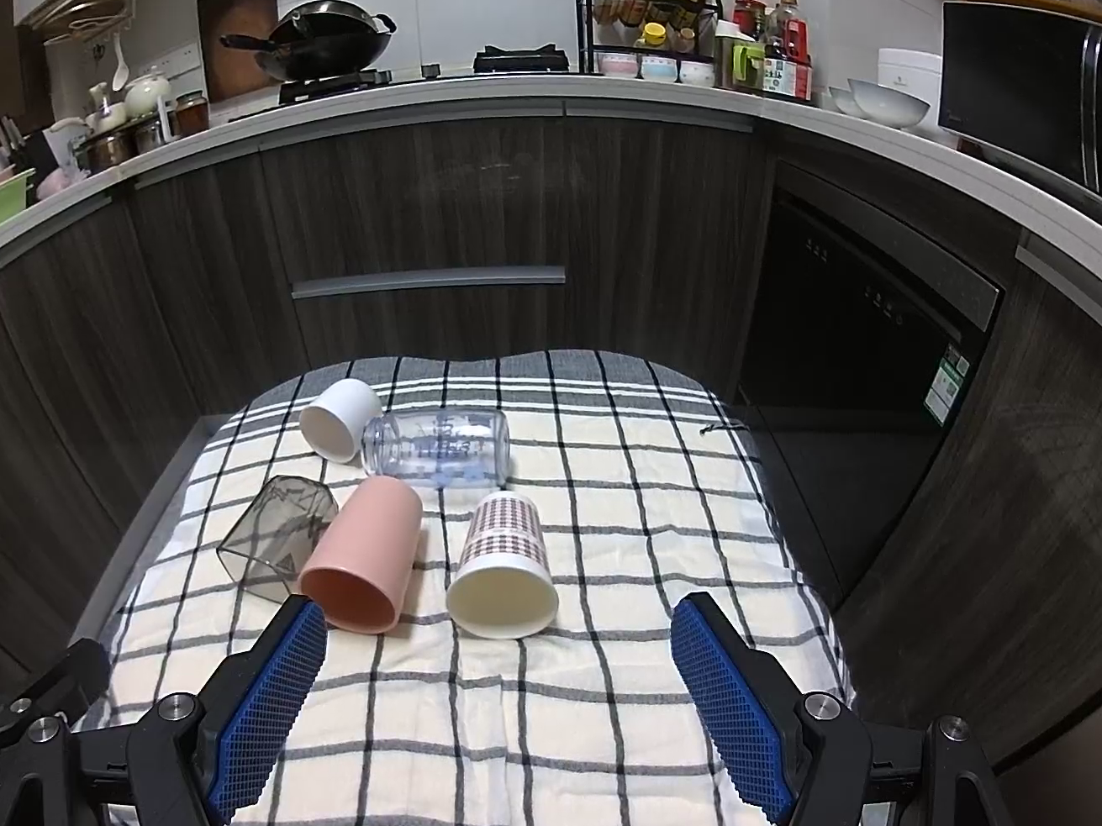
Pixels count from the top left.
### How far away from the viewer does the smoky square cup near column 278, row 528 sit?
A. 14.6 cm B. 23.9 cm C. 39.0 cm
C.

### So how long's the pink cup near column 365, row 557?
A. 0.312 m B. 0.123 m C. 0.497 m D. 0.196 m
B.

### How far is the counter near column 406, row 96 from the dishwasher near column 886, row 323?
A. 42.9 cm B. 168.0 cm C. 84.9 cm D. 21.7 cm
C.

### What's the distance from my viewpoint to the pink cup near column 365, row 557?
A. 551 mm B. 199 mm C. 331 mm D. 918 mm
C.

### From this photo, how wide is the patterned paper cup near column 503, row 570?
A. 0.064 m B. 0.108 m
A.

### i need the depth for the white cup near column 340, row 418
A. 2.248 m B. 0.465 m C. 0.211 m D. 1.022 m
B.

